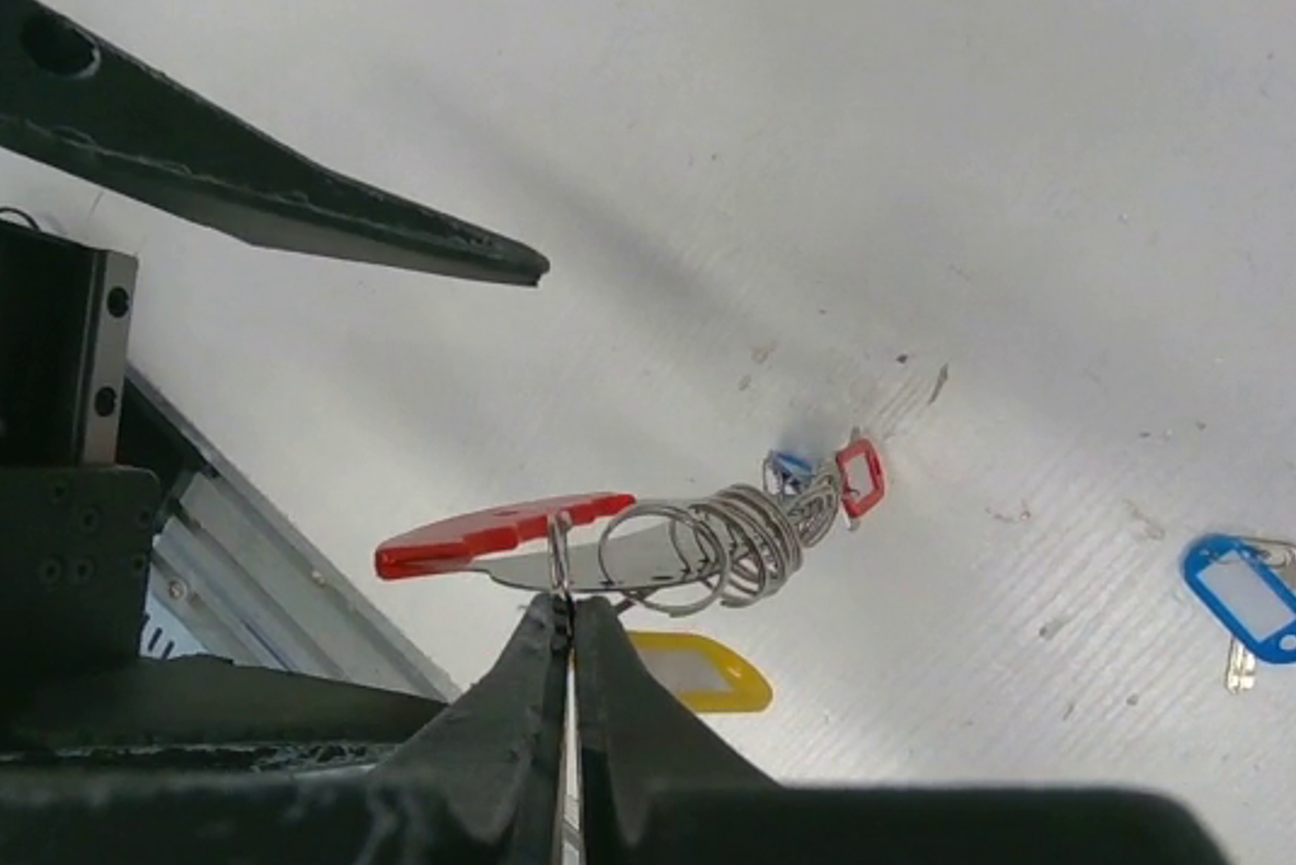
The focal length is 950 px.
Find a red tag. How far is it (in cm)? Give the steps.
Pixel: (863, 473)
Edges: (856, 439), (866, 511)
Span in the image = √((866 - 856)² + (511 - 439)²) = 73 px
True span ≈ 2.8 cm
Distance = focal length × true span / span in the image = 950 × 2.8 / 73 = 36.4 cm
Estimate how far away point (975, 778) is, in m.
0.352
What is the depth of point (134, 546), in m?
0.192
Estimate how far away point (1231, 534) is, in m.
0.317
